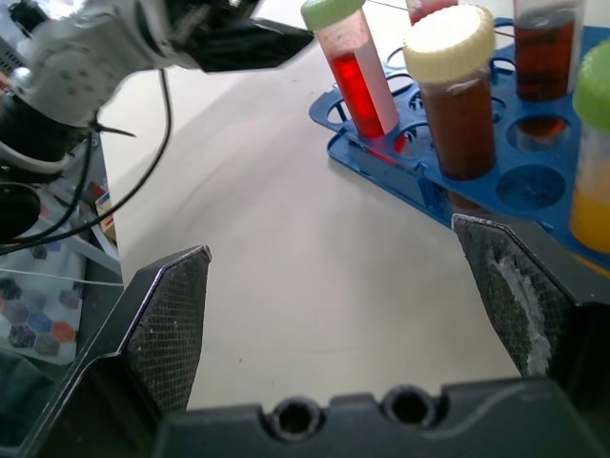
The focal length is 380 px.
**The spot at column 330, row 293 and the spot at column 469, row 239: which one is nearer to the camera?**
The spot at column 469, row 239

**Find the distance between the spot at column 330, row 293 and the spot at column 469, row 239. (Unit: mm)**
157 mm

**How much more distant than the spot at column 556, row 216 is the spot at column 179, row 211, in mm?**
198 mm

